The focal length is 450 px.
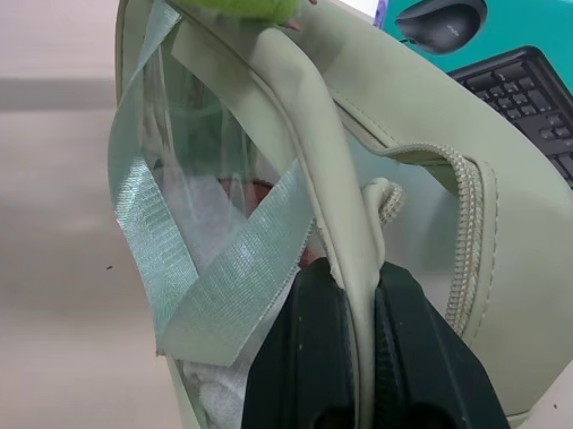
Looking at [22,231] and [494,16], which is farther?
[494,16]

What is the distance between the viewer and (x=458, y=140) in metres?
0.105

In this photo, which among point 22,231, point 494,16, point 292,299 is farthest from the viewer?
point 494,16

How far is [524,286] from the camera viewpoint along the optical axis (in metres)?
0.089

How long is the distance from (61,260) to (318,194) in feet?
0.707

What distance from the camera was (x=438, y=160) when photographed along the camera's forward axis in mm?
99

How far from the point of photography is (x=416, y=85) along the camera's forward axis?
0.403 ft

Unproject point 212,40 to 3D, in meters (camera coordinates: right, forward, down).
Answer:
(-0.023, 0.141, -0.054)

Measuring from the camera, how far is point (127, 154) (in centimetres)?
19.9

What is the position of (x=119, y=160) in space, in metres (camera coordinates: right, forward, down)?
(-0.074, 0.201, -0.024)

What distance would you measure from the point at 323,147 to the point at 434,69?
0.183 feet

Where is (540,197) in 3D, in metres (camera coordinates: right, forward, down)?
(0.055, 0.094, -0.004)

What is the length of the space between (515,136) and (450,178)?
2.2 centimetres

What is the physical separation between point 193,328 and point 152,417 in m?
0.093

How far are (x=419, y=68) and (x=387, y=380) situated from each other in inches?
3.72

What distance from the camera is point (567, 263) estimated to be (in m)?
0.094

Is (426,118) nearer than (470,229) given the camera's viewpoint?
No

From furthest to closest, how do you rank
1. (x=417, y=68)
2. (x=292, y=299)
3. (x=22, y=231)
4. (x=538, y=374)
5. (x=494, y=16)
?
1. (x=494, y=16)
2. (x=22, y=231)
3. (x=417, y=68)
4. (x=538, y=374)
5. (x=292, y=299)

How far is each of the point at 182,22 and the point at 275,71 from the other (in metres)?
0.065

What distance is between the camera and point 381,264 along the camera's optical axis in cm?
8.4

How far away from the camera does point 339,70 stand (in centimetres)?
13.5

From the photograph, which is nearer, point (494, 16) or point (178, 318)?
point (178, 318)

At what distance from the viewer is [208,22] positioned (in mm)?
137
